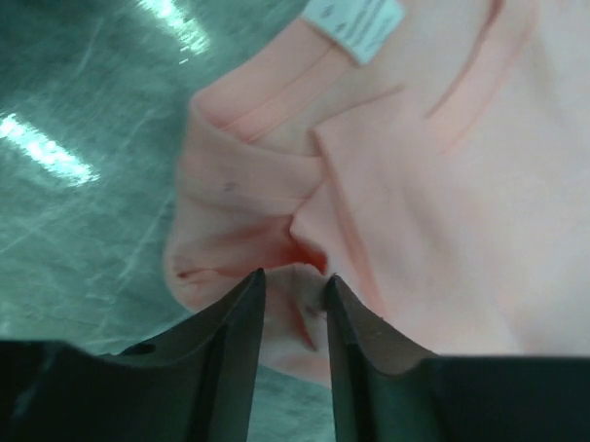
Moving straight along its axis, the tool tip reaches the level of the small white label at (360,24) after 0.074 meters.
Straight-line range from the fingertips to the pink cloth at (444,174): 0.101 meters.
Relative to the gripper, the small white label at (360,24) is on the right.
